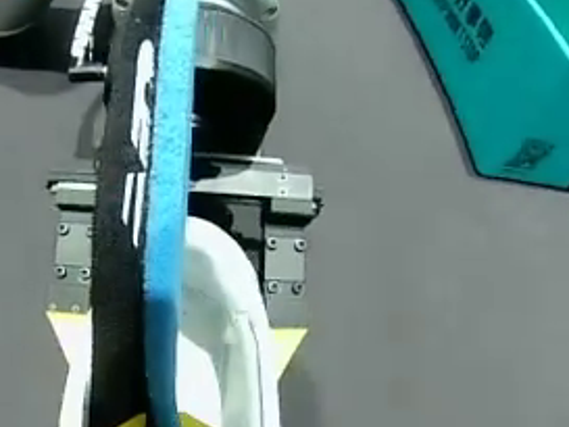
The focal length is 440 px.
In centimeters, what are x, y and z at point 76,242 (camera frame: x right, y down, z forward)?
(-9.5, 1.3, 18.7)

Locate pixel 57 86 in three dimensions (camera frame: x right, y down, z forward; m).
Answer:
(-0.171, -0.105, 0.304)

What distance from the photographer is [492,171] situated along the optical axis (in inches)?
13.88

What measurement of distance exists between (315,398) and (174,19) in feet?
0.692

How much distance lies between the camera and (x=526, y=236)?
343 millimetres

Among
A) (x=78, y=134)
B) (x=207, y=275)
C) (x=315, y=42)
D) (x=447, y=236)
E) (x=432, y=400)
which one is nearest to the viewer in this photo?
(x=207, y=275)

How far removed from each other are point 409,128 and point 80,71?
263 millimetres

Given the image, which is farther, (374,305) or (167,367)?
(374,305)

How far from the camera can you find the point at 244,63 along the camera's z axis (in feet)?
0.488

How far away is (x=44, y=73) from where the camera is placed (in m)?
0.308

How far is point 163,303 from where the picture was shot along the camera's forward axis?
94 mm

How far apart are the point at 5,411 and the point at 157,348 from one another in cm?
17.4

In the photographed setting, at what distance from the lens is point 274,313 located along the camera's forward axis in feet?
0.647

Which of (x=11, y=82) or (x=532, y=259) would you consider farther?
(x=532, y=259)

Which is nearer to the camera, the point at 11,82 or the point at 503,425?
the point at 503,425

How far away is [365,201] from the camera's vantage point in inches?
12.38

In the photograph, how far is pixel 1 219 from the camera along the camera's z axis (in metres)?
0.242

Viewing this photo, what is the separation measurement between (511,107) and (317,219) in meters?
0.185

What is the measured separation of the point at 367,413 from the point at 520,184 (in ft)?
0.842

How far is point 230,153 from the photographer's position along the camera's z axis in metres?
0.202

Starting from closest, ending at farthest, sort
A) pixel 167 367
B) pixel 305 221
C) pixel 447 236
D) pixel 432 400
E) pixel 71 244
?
pixel 167 367, pixel 71 244, pixel 305 221, pixel 432 400, pixel 447 236

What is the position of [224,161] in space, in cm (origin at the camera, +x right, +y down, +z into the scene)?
(-2.7, -2.4, 20.0)

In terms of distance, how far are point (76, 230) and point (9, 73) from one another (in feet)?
0.691
